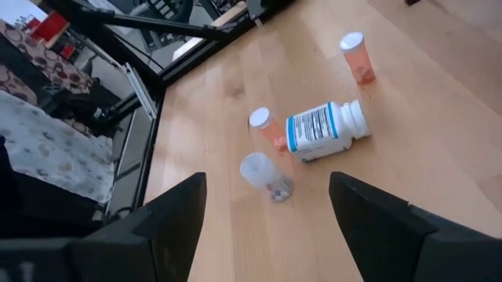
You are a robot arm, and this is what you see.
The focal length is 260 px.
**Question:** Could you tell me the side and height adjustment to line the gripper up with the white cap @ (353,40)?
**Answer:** right 4.0 inches; up 2.4 inches

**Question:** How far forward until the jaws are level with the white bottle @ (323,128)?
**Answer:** about 6.1 inches

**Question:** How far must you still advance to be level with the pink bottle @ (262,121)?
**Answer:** about 7.1 inches

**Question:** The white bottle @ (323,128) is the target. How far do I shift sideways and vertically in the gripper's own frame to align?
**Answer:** right 2.6 inches; down 1.0 inches

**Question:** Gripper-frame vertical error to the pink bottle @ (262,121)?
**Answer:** down 1.0 inches

